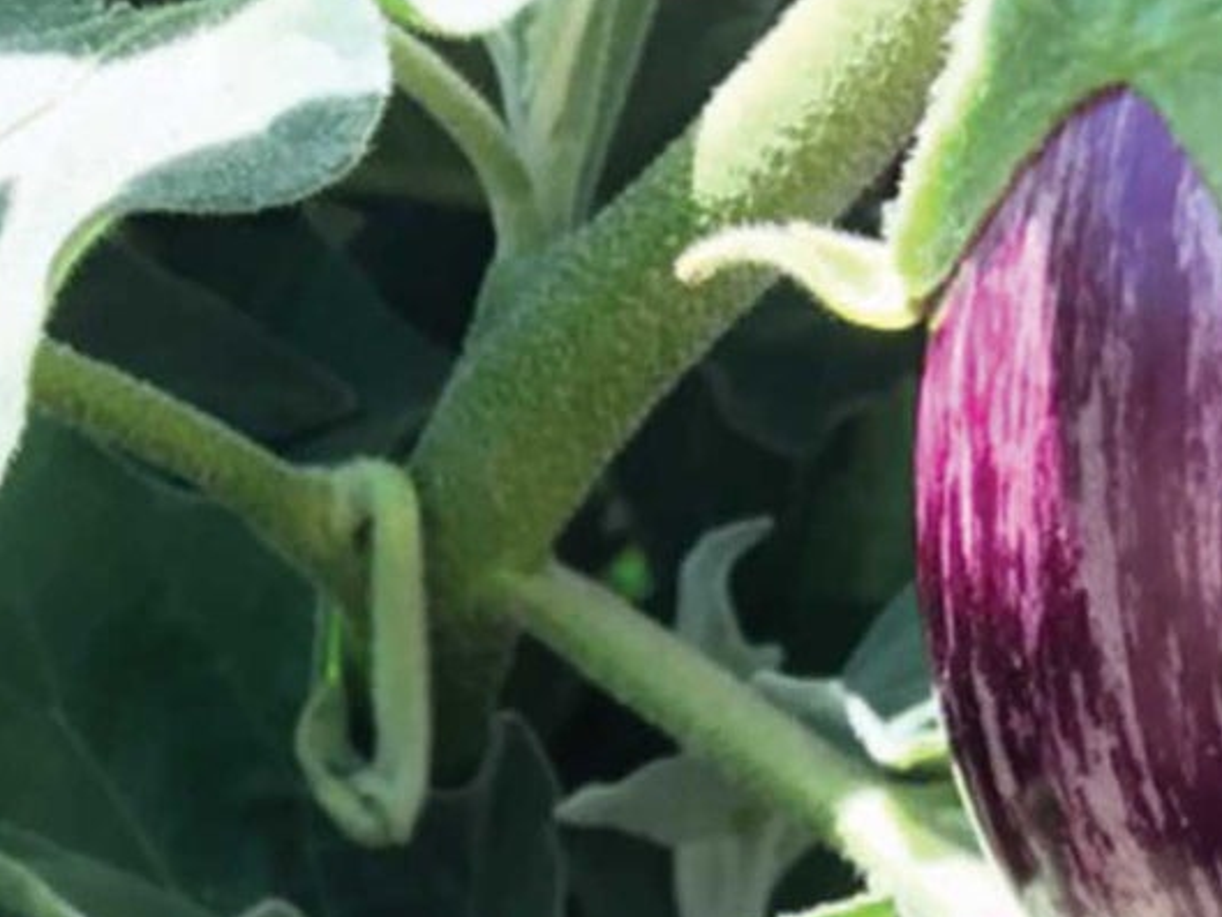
[request] Estimate the plant stem at pixel (724, 721)'s real width, not how big it looks in the image.
[reply] 0.7cm
[request] Estimate the distance from the camera to the plant stem at pixel (724, 721).
[a] 86.4cm
[b] 53.7cm
[c] 33.3cm
[reply] b
